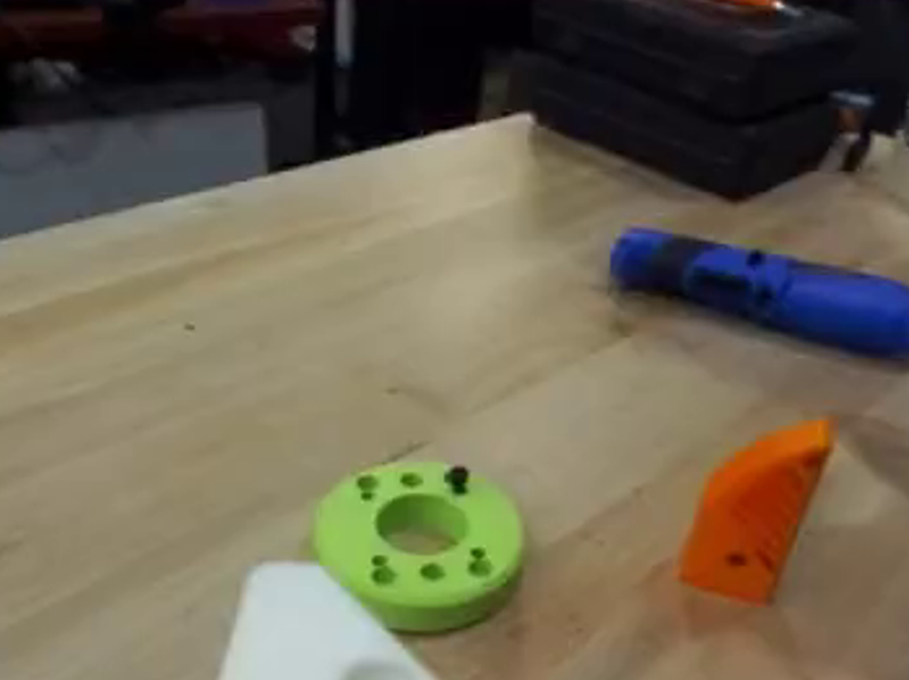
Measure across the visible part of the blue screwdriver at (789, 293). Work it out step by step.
Physical span ≈ 4.4 cm
Endpoints: (781, 331), (797, 260)
Span in pixels = √((797 − 781)² + (331 − 260)²) = 73 px
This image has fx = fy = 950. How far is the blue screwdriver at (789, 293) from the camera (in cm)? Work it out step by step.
Depth = focal length × physical span ÷ span in pixels = 950 × 4.4 ÷ 73 = 57.3 cm
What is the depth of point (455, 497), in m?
0.411
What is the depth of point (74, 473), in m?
0.427
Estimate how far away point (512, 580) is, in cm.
38.9
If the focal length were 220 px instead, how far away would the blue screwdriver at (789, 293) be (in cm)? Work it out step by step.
Depth = focal length × physical span ÷ span in pixels = 220 × 4.4 ÷ 73 = 13.3 cm
